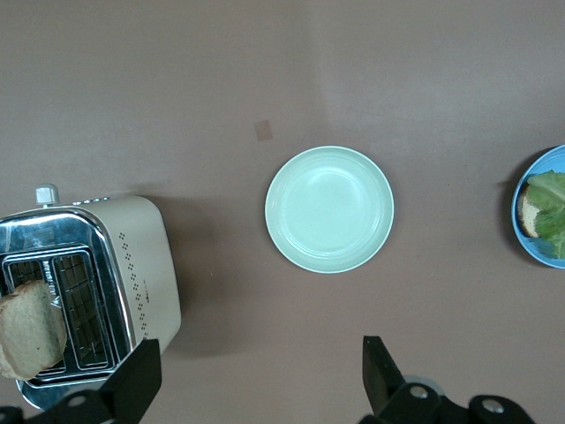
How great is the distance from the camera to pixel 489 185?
54.3 centimetres

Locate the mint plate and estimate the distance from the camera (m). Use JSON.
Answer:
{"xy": [328, 208], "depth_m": 0.546}

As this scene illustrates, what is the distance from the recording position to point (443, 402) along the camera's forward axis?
10.4cm

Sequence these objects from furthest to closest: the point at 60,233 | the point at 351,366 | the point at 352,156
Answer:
the point at 351,366, the point at 352,156, the point at 60,233

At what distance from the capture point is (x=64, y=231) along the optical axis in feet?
1.244

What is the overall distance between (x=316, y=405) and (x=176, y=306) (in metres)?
0.305

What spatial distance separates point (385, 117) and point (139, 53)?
39.4 cm

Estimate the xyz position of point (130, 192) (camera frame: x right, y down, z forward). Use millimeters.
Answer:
(-253, -39, 556)

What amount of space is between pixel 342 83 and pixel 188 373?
1.809 ft

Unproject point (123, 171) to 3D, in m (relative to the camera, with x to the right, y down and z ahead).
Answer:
(-0.263, -0.071, 0.552)

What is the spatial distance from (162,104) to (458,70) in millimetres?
461

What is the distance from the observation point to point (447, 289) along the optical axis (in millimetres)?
568

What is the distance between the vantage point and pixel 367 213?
54.3 cm

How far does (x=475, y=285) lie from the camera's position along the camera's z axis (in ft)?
1.859

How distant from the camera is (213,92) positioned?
1.745ft

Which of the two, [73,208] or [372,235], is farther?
[372,235]

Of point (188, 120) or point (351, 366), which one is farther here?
point (351, 366)

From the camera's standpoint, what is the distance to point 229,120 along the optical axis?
1.763 ft
